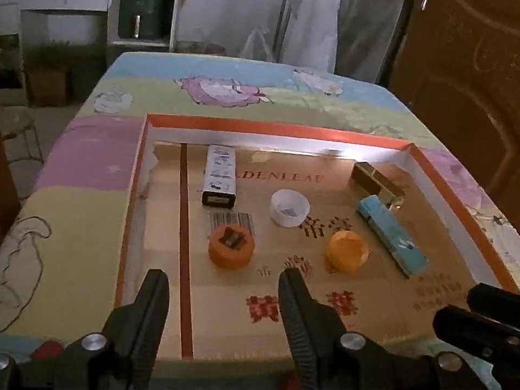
In the wrist camera's frame, what's the left/right, up/down and forward/back translation from the orange lid at 231,244 to the orange printed bottle cap at 346,249? -> right 8.3 centimetres / down 0.7 centimetres / forward 1.1 centimetres
Based on the image, is the orange lid at 231,244 less than 5 centimetres across? Reply YES or NO. -> YES
